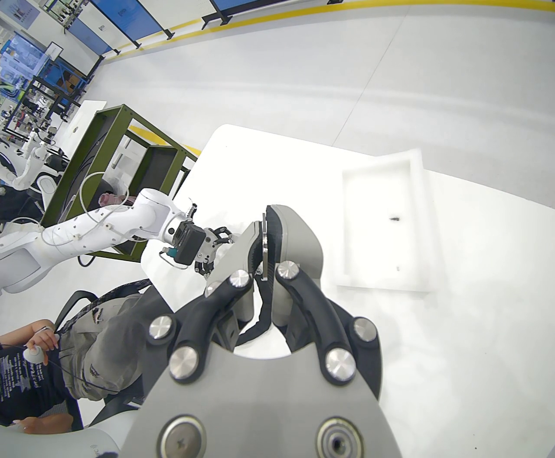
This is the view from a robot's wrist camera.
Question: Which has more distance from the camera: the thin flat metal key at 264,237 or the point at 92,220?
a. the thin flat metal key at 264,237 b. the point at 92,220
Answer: b.

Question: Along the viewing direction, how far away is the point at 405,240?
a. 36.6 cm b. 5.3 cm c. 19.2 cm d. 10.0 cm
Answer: a.

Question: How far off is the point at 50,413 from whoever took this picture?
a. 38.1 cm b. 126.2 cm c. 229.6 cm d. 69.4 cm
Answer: d.

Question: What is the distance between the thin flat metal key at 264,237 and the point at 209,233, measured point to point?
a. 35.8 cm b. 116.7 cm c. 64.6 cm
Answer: a.

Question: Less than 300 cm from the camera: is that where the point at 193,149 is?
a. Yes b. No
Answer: a.

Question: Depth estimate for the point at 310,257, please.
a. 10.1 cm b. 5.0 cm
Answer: a.

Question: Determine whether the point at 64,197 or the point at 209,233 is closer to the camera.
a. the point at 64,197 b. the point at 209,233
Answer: b.

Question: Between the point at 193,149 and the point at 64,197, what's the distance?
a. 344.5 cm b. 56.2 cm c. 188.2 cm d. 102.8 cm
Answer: d.

